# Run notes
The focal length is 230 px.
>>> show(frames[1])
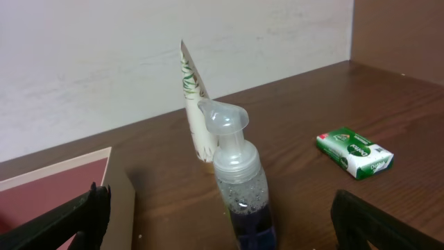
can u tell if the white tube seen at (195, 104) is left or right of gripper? Left
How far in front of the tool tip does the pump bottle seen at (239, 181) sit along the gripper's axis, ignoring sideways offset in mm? 74 millimetres
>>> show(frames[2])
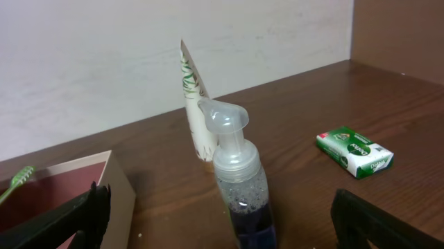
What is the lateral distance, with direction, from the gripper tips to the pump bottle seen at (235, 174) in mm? Right: 12 millimetres
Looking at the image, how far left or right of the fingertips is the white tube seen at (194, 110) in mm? Left: 37 millimetres
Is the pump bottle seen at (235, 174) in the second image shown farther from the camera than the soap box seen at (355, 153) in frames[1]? No
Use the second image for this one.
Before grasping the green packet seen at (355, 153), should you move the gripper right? Yes
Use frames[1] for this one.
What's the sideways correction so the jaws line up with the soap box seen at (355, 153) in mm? Right: 184 millimetres
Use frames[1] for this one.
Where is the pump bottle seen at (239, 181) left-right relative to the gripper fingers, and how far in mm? Right: 16 millimetres
